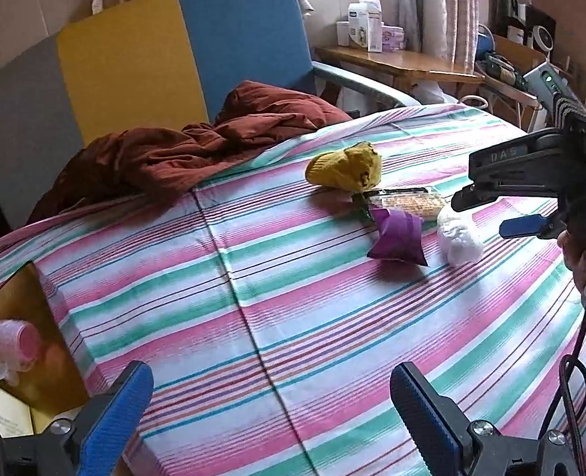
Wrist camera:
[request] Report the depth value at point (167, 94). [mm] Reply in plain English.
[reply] Roughly 748 mm from the viewpoint.
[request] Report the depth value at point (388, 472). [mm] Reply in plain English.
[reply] Roughly 131 mm from the viewpoint.
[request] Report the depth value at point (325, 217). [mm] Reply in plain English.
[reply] Roughly 308 mm from the viewpoint.
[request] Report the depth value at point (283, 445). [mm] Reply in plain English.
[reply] Roughly 148 mm from the viewpoint.
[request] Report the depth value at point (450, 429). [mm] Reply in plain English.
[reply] Roughly 64 mm from the viewpoint.
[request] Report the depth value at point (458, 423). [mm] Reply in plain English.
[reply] Roughly 65 mm from the viewpoint.
